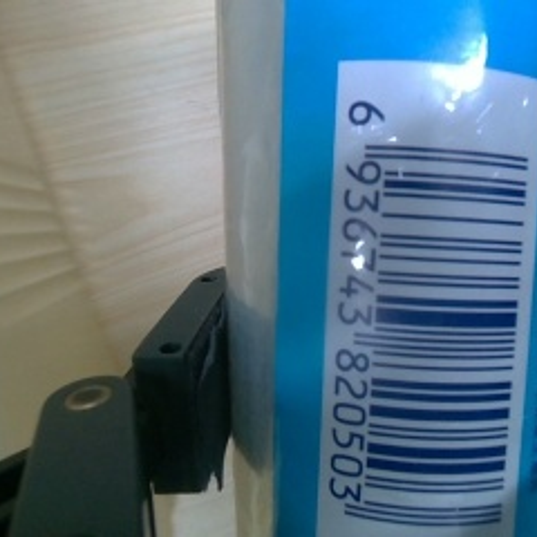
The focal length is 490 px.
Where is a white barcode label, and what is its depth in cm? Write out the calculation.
Pixel: (439, 124)
Edge pixels: (326, 296), (530, 308)
Span in pixels = sqrt((530 - 326)^2 + (308 - 296)^2) = 204 px
Actual span: about 2.8 cm
Depth = focal length * actual span / span in pixels = 490 * 2.8 / 204 = 6.7 cm
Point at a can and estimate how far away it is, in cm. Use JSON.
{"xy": [403, 108], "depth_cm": 6.1}
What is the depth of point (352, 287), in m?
0.064
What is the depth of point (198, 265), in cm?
25.3
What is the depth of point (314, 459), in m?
0.067
